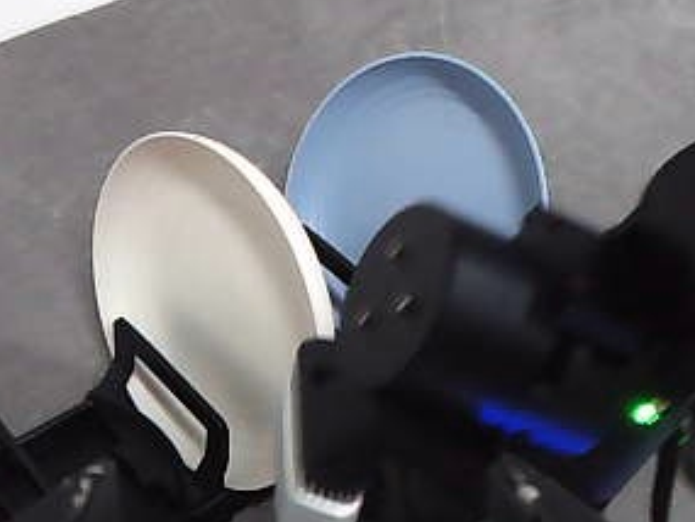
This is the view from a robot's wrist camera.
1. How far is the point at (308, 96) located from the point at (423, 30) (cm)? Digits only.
14
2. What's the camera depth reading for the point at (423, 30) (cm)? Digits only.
100
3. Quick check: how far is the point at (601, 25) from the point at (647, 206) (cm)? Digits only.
71
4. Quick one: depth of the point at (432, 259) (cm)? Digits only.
33
